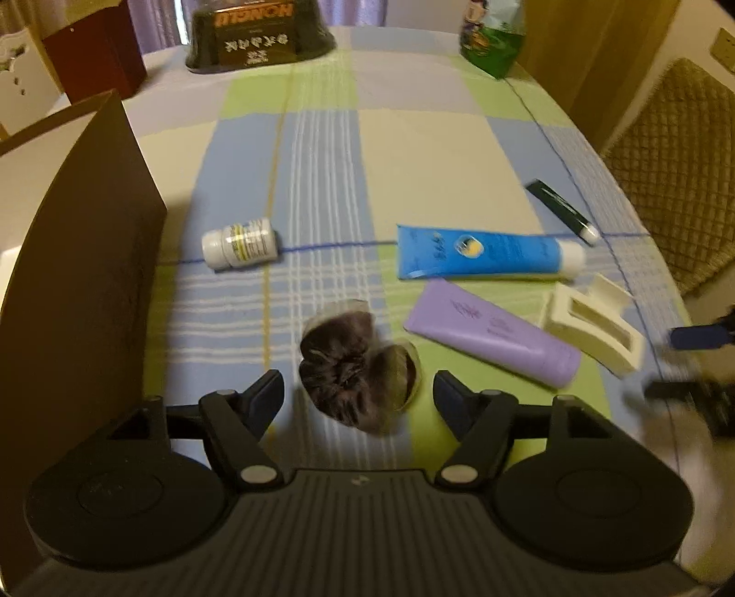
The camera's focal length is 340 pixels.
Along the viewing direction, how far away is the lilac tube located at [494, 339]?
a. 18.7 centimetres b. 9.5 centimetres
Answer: a
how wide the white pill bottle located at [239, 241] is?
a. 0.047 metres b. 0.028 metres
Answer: b
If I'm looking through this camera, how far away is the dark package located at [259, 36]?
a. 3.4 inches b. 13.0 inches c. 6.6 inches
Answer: b
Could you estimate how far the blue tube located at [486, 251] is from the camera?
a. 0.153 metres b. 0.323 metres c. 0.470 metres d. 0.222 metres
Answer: d
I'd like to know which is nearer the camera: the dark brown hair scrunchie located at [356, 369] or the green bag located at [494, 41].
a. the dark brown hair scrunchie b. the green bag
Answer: a
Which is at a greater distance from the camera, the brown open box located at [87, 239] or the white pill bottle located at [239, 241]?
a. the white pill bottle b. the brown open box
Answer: a
